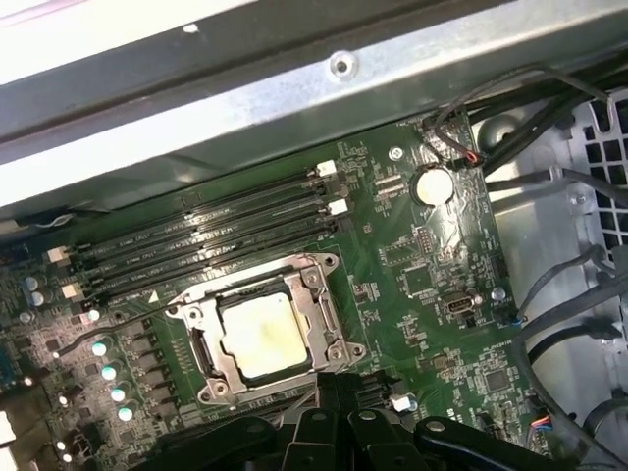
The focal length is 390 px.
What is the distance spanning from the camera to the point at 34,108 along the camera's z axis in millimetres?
65

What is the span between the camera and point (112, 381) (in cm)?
23.1

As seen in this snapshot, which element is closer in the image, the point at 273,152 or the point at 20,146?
the point at 20,146

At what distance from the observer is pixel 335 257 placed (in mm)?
222

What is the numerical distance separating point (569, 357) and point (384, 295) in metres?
0.132

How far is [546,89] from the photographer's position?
0.226 metres

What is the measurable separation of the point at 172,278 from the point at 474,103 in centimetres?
20.3

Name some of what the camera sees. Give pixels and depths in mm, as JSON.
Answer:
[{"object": "green motherboard", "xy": [421, 284], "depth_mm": 227}]

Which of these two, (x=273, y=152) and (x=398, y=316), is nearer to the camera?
(x=273, y=152)

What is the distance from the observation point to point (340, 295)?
22.7 centimetres

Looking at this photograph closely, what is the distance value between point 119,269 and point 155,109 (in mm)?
180

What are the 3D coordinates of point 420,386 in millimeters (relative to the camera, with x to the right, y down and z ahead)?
(66, 88, 235)

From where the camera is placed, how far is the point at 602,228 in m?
0.229

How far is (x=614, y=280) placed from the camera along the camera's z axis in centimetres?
15.8

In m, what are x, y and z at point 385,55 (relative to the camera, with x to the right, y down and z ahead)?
(0.012, -0.032, 0.066)

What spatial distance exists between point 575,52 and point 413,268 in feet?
0.429

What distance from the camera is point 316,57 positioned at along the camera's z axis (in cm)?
6.6

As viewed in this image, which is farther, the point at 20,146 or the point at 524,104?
the point at 524,104
